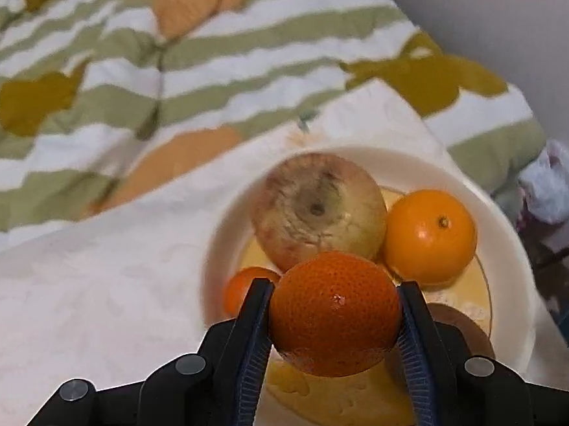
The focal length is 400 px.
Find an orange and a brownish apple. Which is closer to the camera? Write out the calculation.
Orange: at (337, 314), depth ≈ 9.2 cm
Brownish apple: at (319, 203), depth ≈ 19.7 cm
Compare the depths: 9.2 < 19.7
Closer: orange
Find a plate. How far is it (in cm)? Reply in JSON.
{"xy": [502, 258], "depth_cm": 24.1}
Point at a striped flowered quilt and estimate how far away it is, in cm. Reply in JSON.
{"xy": [63, 89], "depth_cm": 48.9}
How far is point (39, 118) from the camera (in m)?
0.462
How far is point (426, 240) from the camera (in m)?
0.212
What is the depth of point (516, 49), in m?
0.715
